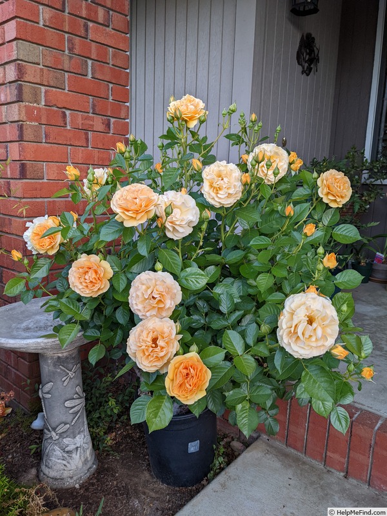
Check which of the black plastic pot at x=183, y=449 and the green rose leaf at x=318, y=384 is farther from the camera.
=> The black plastic pot
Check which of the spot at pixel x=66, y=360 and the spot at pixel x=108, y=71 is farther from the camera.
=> The spot at pixel x=108, y=71
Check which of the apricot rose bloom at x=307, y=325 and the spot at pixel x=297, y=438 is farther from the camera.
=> The spot at pixel x=297, y=438
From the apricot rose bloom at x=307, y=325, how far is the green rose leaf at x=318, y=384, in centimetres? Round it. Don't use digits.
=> Fourteen centimetres
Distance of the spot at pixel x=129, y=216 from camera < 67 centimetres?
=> No
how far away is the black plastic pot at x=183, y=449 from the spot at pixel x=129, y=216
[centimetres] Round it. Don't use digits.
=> Seventy-seven centimetres
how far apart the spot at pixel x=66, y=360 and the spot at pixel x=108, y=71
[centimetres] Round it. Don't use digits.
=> One hundred five centimetres
